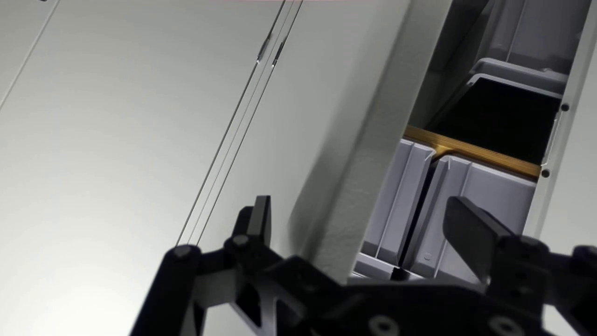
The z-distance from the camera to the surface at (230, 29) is 0.800 meters.
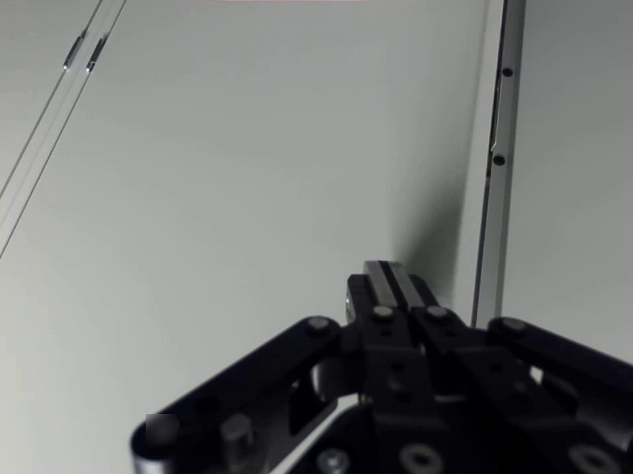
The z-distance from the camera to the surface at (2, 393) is 0.520 meters.
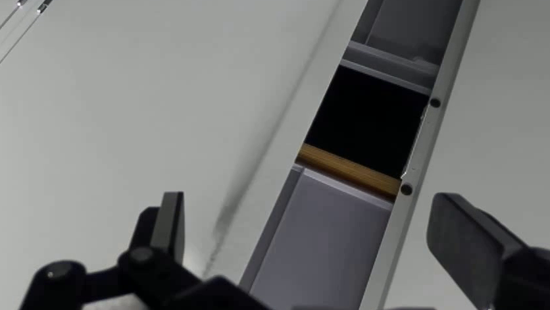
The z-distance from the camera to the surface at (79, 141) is 0.607 meters.
